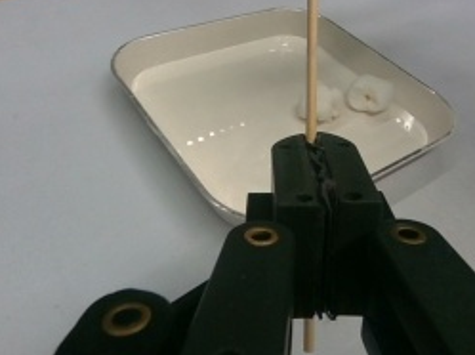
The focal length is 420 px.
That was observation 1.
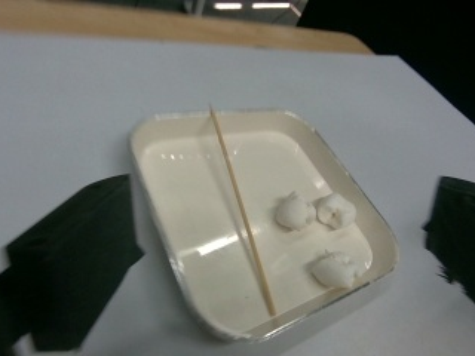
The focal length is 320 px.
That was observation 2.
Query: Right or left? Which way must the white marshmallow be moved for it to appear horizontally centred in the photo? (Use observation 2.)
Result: left
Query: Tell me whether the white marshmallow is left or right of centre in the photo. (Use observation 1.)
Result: right
